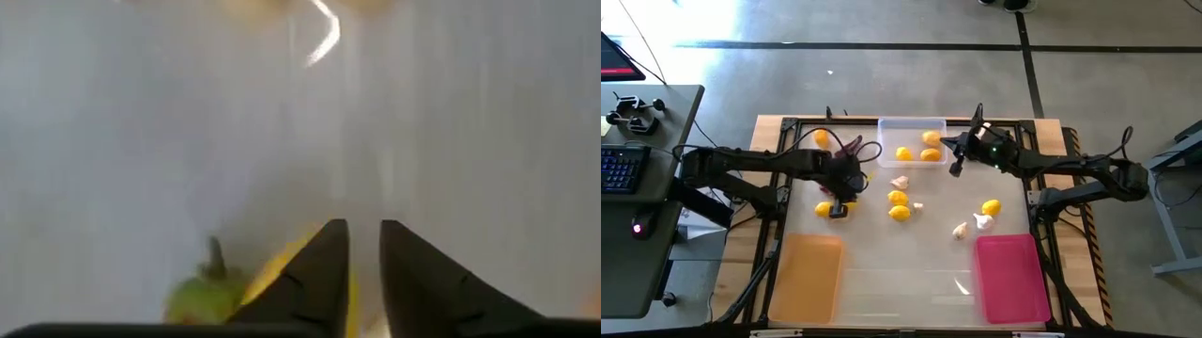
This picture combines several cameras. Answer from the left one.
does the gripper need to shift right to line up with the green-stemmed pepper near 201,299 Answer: No
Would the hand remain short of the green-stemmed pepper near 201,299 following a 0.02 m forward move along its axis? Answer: Yes
